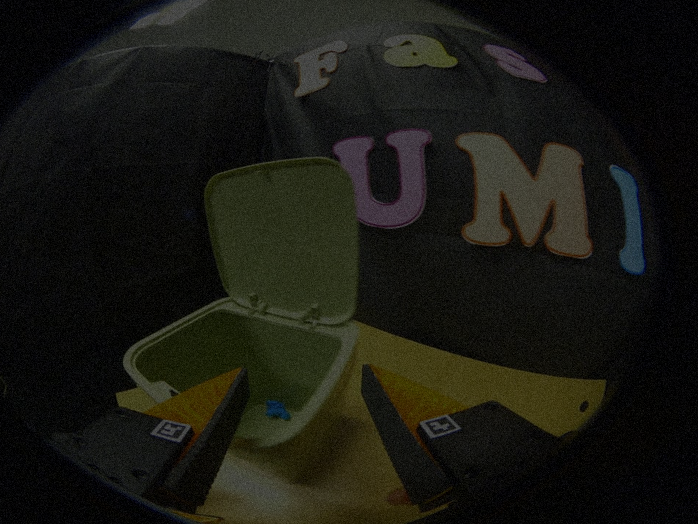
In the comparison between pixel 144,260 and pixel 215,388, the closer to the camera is pixel 215,388.
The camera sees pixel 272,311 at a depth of 28 centimetres.
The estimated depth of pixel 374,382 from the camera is 13 centimetres.
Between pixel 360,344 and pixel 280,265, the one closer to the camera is pixel 280,265.
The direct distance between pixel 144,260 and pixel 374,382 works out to 78 centimetres.
